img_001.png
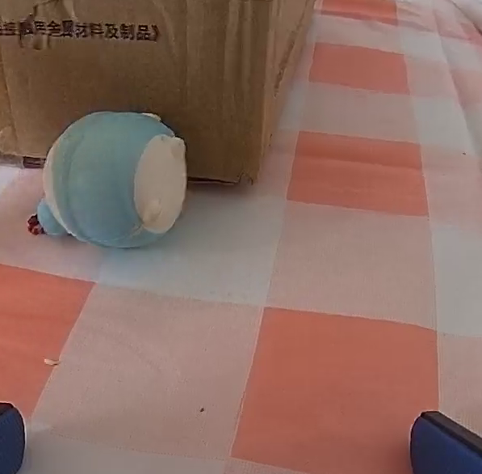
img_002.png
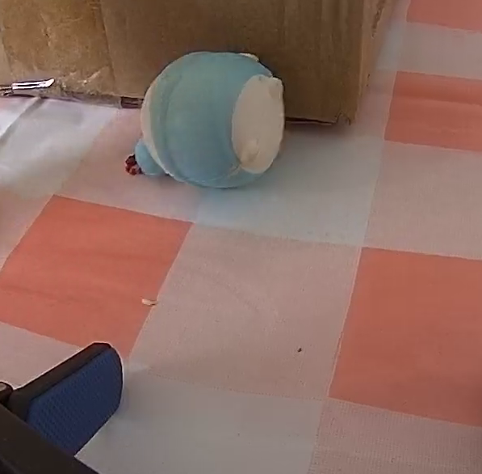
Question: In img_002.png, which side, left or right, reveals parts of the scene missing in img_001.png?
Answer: Left.

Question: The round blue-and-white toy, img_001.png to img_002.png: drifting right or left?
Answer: Right.

